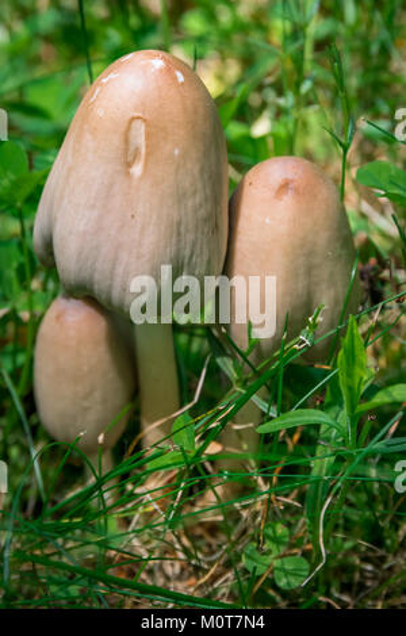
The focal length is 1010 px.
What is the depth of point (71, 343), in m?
0.288
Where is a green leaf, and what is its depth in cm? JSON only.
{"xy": [352, 367], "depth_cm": 23.7}
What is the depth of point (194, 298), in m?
0.257
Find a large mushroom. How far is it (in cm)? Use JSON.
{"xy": [140, 202], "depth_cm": 24.8}
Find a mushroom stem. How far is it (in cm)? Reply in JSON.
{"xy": [156, 379], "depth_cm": 29.9}
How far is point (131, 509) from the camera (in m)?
0.288
